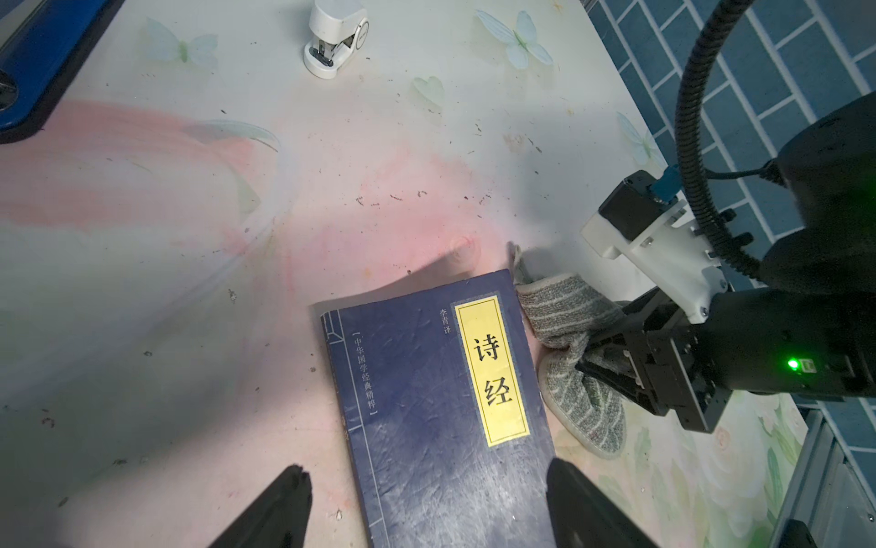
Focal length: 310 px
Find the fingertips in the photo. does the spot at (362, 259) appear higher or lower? higher
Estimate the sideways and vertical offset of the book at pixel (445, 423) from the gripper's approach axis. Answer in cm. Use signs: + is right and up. 1.1, -6.9
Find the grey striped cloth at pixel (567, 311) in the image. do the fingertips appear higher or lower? lower
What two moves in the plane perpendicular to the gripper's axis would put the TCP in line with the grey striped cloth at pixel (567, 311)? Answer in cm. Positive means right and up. 11.1, -3.6
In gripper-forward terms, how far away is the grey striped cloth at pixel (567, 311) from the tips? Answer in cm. 15.1
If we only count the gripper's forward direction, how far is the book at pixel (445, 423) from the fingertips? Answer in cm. 7.6
